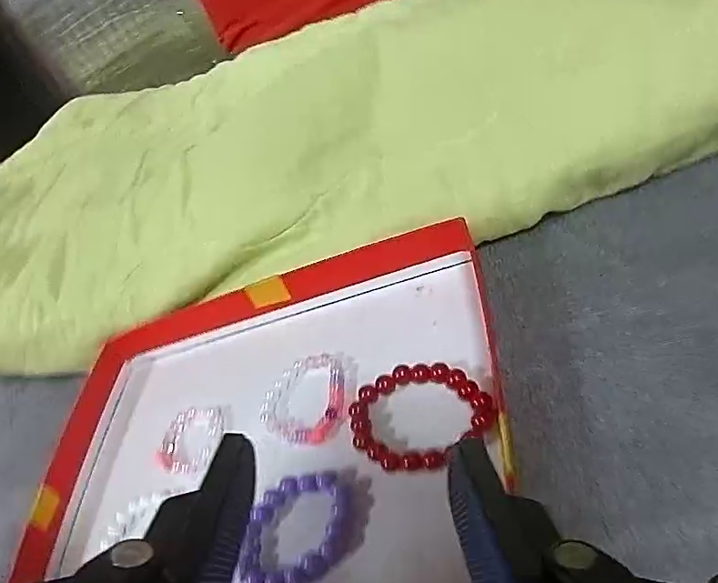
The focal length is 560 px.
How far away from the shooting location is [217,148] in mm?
376

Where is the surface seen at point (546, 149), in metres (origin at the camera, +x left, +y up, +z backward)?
(-0.103, 0.078, -0.288)

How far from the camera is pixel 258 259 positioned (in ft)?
1.144

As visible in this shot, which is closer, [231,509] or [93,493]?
[231,509]

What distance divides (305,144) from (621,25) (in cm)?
21.4

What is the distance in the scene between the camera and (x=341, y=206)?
1.108 feet

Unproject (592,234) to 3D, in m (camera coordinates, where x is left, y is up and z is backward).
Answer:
(-0.129, 0.032, -0.289)

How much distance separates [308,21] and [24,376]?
568 mm

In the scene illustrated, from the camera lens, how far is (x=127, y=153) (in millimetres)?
461

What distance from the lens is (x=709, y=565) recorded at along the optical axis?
149 millimetres

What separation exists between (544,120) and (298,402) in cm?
20.4

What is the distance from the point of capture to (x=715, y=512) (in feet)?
0.530

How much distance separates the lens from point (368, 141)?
1.139 feet

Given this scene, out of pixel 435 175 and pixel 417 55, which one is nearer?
pixel 435 175

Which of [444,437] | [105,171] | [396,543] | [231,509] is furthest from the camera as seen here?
[105,171]

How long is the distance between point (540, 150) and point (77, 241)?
328mm

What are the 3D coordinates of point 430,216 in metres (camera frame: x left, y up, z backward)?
(-0.040, 0.042, -0.310)

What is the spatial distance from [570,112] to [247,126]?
21.7cm

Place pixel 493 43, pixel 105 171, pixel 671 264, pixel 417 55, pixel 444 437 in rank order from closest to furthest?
1. pixel 444 437
2. pixel 671 264
3. pixel 493 43
4. pixel 417 55
5. pixel 105 171

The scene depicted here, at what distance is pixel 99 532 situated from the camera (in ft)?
0.890

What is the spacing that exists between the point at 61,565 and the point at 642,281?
1.162 ft

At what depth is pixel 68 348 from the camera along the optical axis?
1.222ft

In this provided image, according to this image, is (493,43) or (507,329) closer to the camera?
(507,329)
